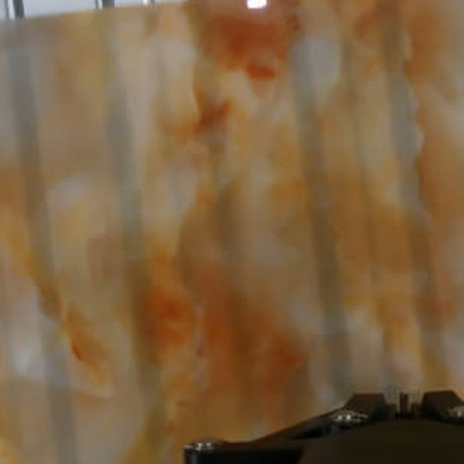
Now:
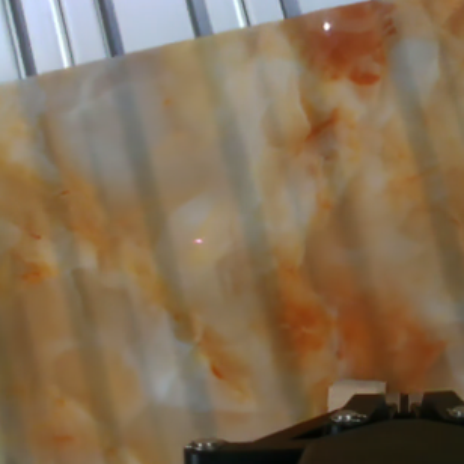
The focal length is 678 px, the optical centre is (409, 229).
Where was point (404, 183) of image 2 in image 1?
[288, 186]
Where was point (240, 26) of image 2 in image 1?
[143, 2]
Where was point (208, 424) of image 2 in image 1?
[64, 402]
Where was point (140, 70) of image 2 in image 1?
[38, 35]
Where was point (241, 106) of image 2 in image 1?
[133, 86]
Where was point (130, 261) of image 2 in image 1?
[4, 230]
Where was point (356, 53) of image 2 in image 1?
[256, 45]
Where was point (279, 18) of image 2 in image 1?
out of view
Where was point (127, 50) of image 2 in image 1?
[27, 13]
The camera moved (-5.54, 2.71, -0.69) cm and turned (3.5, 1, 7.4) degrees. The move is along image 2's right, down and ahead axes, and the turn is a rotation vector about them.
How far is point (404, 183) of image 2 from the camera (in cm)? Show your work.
Same point in image 1: (288, 186)
Lens distortion: small
Corrected for the turn = (288, 186) rotated by (-3.5, -1, -7.4) degrees = (274, 244)
Shift in x = 274 - 404 = -130 px
Pixels from centre = 274 - 409 = -135 px
Depth = (focal length * move right - pixels from centre * move ahead) / shift = (678 * (-5.54) - (-135) * (-0.69)) / (-130) = (-3756.12 - 93.15) / (-130) = -3849.27 / (-130) = 29.6 cm
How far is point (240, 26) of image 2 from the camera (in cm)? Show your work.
Same point in image 1: (143, 2)
Lens distortion: small
Corrected for the turn = (143, 2) rotated by (-3.5, -1, -7.4) degrees = (110, 82)
Shift in x = 110 - 240 = -130 px
Pixels from centre = 110 - 409 = -299 px
Depth = (focal length * move right - pixels from centre * move ahead) / shift = (678 * (-5.54) - (-299) * (-0.69)) / (-130) = (-3756.12 - 206.31) / (-130) = -3962.43 / (-130) = 30.5 cm
